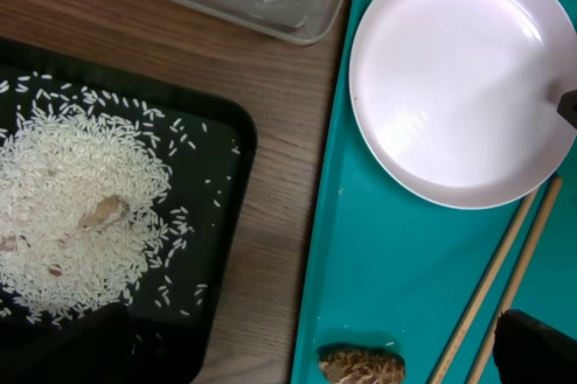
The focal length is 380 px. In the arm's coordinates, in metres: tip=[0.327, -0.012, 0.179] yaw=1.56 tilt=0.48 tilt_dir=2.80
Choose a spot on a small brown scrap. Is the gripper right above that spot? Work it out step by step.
Small brown scrap: at (365, 370)
Spot straight below the gripper: (270, 235)
Error right in the picture ≈ 0.064 m
Error up in the picture ≈ -0.091 m
Picture right, in the arm's axes = (cos(yaw), sin(yaw)) = (cos(1.56), sin(1.56)) = (0.011, 1.000)
Picture up, in the arm's axes = (-sin(yaw), cos(yaw)) = (-1.000, 0.011)
Move = error right · picture right + error up · picture up = 0.064 · (0.011, 1.000) + (-0.091) · (-1.000, 0.011) = (0.092, 0.063) m
New position = tip + move = (0.327, -0.012) + (0.092, 0.063) = (0.419, 0.051) m
Length of the move = √(0.092² + 0.063²) = 0.112 m
Lined up (within 0.02 m)? 0.112 ≥ 0.02, so no
